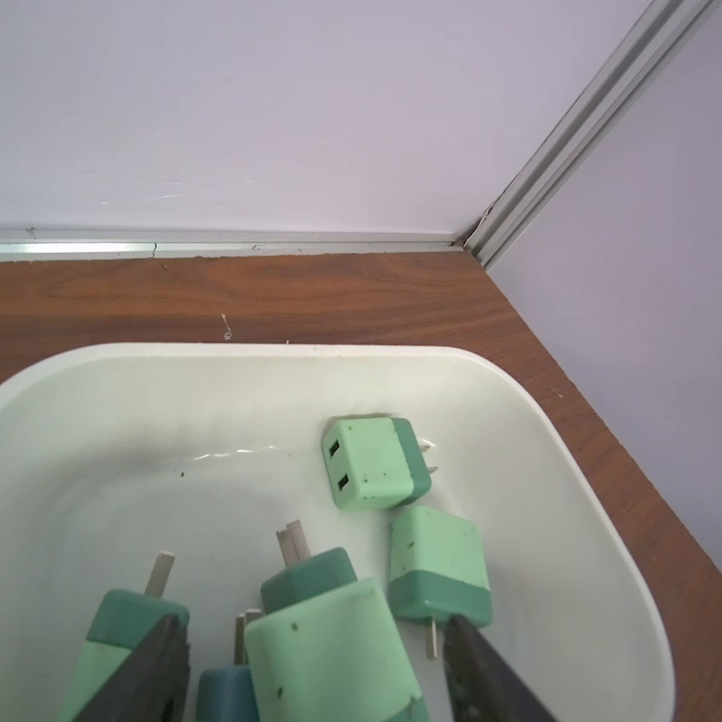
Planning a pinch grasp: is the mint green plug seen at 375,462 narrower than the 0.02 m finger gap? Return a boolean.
False
